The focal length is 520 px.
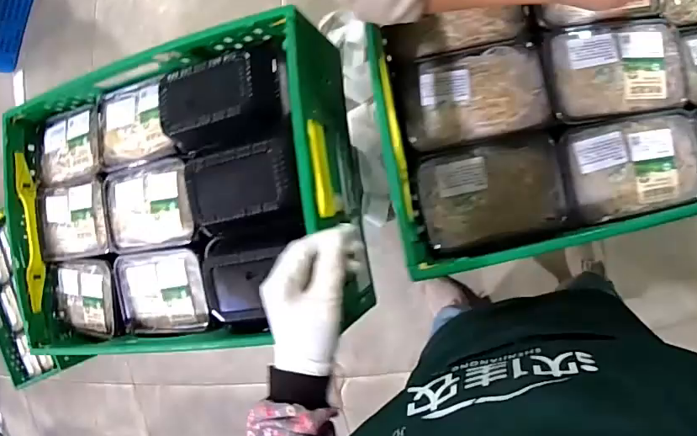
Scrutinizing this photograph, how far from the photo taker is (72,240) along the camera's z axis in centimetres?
82.2

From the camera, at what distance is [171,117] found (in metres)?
0.670

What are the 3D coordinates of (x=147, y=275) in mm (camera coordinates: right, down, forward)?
(-324, 89, 771)

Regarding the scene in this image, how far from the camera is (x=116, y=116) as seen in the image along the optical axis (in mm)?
787

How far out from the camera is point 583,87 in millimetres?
577

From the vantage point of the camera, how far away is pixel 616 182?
1.867 feet

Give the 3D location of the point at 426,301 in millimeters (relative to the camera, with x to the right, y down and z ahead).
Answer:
(209, 227, 1399)

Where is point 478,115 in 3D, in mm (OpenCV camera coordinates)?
(157, -126, 615)

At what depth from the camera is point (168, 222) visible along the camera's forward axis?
0.752m

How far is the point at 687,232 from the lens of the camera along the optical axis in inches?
46.68

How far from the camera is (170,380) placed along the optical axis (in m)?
1.636

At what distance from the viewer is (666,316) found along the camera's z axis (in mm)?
1252
